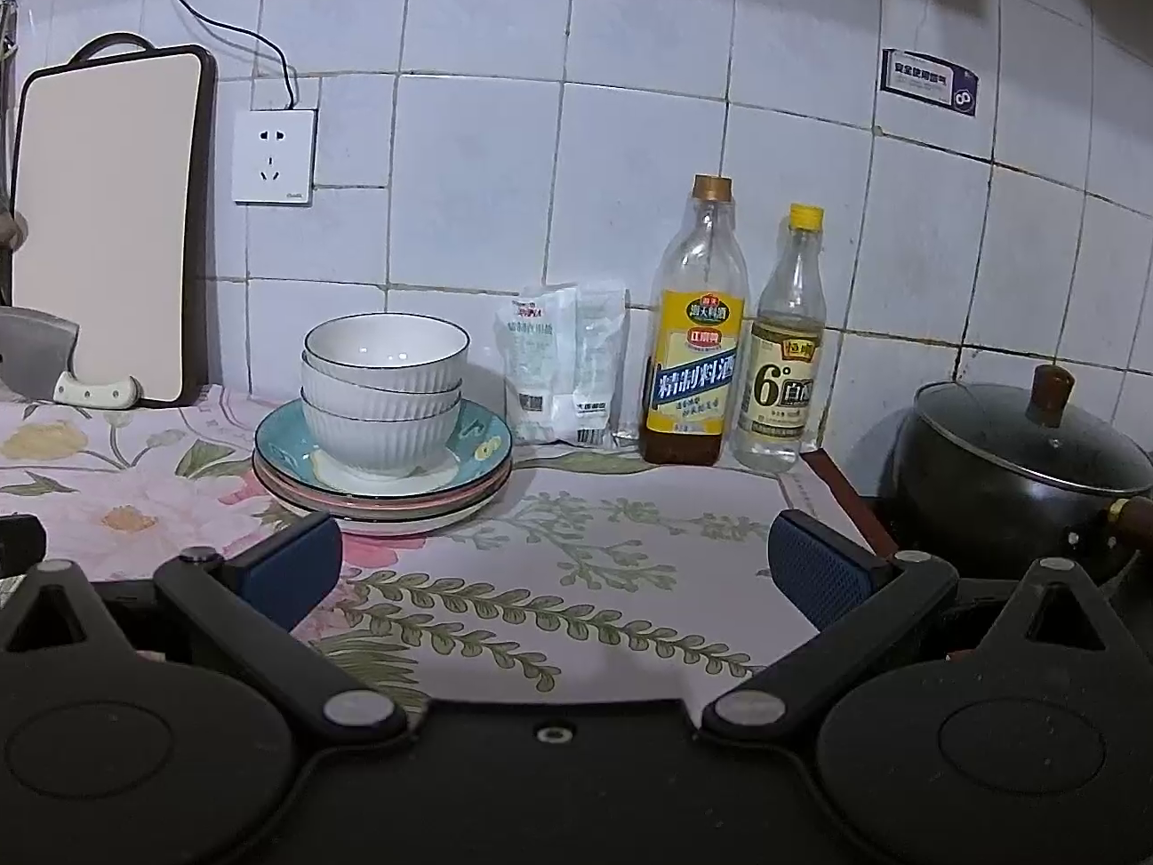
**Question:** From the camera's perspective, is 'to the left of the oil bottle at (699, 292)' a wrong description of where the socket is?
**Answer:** No.

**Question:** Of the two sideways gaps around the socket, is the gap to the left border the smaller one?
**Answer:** Yes.

